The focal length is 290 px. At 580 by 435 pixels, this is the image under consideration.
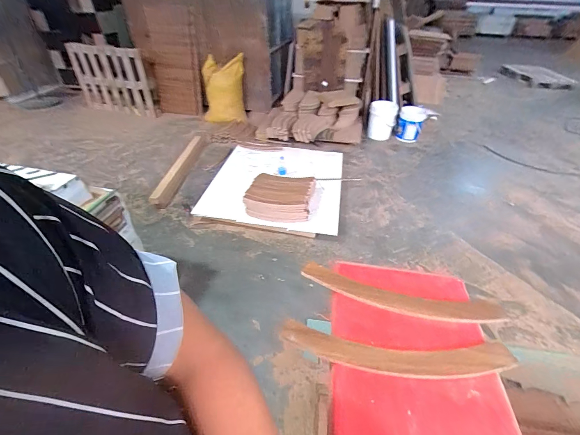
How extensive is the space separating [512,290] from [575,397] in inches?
23.54

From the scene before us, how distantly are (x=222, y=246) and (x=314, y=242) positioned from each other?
2.207 ft

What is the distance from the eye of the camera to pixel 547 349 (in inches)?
61.02

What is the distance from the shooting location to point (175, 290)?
0.297 metres

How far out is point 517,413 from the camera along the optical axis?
4.053 ft

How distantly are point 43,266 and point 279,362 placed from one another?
4.855 feet

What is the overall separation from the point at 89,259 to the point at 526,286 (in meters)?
2.405

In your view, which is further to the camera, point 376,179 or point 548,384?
point 376,179

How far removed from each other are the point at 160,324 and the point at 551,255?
264.4cm

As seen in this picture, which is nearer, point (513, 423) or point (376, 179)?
point (513, 423)

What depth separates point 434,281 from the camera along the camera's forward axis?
2.334 feet

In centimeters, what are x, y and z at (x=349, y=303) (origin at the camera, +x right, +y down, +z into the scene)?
(13.2, 19.1, 64.4)

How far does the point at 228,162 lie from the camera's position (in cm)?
280.6

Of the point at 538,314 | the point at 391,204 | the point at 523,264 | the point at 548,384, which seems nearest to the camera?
the point at 548,384

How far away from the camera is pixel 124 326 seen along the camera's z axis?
0.782ft

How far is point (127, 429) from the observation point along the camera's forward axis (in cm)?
21.5

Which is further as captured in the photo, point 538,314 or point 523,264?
point 523,264

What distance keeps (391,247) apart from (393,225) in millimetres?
259

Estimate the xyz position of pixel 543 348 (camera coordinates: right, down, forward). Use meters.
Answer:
(1.366, 0.704, 1.551)

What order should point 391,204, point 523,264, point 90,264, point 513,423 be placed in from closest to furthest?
1. point 90,264
2. point 513,423
3. point 523,264
4. point 391,204

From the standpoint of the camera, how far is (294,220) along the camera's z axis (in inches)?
84.38

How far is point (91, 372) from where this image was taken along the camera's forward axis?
0.188 m

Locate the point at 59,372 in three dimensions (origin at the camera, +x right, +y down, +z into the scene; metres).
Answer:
(-0.138, 0.092, 0.172)
